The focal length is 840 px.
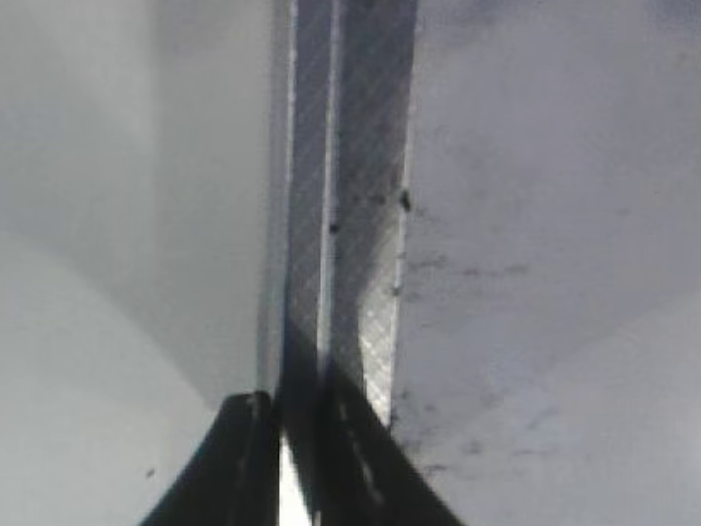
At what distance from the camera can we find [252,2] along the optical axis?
0.105m

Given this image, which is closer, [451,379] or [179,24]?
[179,24]

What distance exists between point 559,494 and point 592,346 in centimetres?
2.7

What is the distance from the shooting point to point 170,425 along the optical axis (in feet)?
0.414

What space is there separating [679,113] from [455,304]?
0.039 metres

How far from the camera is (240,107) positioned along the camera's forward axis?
4.34 inches

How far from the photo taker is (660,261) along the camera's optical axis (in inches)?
4.89

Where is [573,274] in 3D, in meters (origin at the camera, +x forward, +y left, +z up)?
(0.124, -0.032, -0.002)

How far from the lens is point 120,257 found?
11.5 centimetres

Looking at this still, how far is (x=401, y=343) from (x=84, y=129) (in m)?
0.054

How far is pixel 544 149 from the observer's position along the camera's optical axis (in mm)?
115

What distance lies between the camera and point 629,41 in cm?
11.1

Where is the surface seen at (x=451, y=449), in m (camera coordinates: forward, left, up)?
(0.133, -0.015, -0.029)

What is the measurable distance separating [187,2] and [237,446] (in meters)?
0.055

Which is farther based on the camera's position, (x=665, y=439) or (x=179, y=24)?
(x=665, y=439)

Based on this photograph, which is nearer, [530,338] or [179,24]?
[179,24]

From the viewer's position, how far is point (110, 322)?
119mm

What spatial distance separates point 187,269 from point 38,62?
3.4cm

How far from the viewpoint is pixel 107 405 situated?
0.123 meters

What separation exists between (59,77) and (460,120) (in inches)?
2.07

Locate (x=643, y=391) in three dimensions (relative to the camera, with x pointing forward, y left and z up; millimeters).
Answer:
(133, -44, -19)
